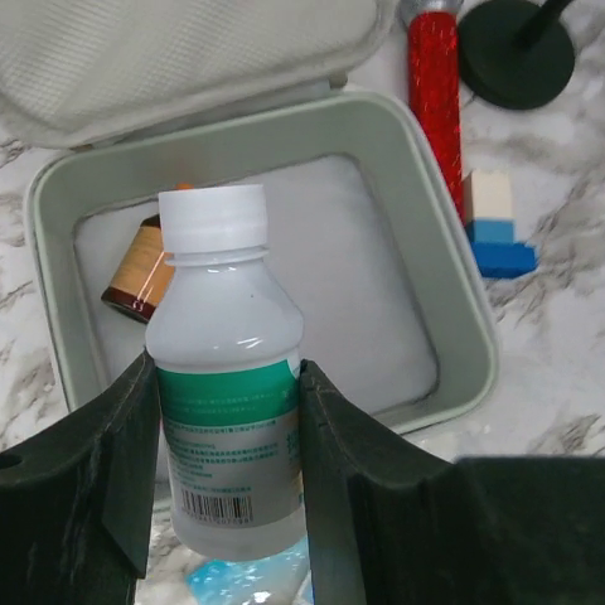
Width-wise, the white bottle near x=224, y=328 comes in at 36mm.
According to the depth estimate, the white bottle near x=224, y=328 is 119mm from the camera.
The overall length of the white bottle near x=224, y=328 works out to 96mm.
